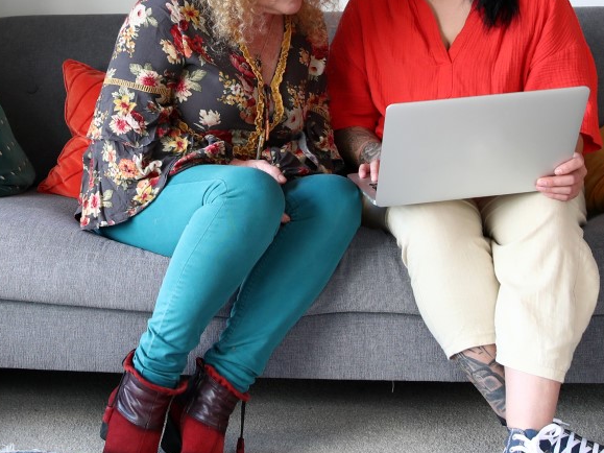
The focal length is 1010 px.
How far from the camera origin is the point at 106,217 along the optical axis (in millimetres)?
1750

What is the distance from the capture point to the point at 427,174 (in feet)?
5.14

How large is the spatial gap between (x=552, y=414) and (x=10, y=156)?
1210 millimetres

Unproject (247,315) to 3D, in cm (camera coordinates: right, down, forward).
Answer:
(-9, 15, 167)

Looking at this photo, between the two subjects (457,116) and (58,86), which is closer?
(457,116)

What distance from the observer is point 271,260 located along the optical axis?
1682 mm

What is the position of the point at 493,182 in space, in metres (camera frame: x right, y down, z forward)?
(0.30, -0.07, 1.62)

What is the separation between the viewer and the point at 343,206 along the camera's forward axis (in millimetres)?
1702

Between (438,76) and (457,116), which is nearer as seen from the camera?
(457,116)

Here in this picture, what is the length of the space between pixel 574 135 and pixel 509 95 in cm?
18

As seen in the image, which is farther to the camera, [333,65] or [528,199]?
[333,65]

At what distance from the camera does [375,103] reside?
76.1 inches

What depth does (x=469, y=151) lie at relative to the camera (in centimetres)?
155

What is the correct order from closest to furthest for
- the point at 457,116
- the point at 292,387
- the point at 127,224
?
the point at 457,116 → the point at 127,224 → the point at 292,387

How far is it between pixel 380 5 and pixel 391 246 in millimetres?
479

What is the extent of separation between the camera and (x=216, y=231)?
1562 millimetres

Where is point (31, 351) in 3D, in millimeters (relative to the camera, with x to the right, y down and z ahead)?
(-485, 223, 1824)

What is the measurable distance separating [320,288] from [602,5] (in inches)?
51.4

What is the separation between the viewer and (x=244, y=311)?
1676 millimetres

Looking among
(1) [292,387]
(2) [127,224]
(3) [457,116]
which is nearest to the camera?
(3) [457,116]

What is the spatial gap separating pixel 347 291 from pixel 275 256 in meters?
0.16

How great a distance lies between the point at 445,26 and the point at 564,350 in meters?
0.68

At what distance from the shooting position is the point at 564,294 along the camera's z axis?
1564 mm
